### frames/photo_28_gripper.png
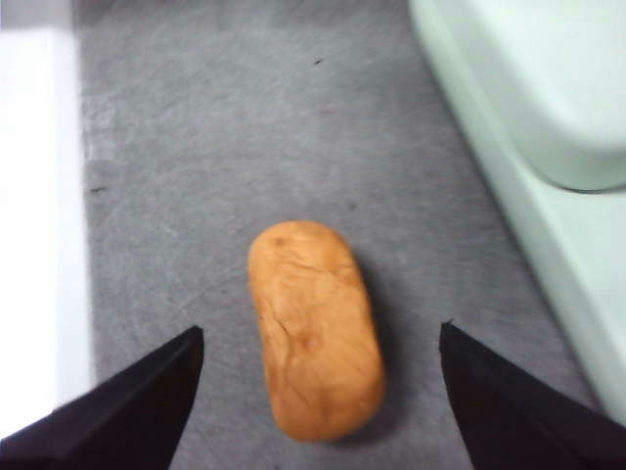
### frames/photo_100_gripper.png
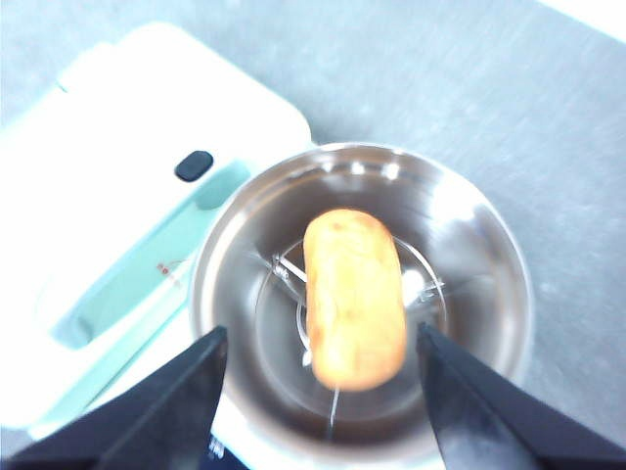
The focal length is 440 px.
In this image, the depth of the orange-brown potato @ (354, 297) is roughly 0.205 m.
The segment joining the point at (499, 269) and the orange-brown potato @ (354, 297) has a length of 0.069 m.
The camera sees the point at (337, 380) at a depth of 0.202 m.
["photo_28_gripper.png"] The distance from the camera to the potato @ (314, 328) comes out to 0.172 m.
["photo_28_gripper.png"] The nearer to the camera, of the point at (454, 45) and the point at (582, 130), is the point at (582, 130).
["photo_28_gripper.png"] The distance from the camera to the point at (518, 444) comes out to 0.082 m.
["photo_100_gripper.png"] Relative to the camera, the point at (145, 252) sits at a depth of 0.258 m.
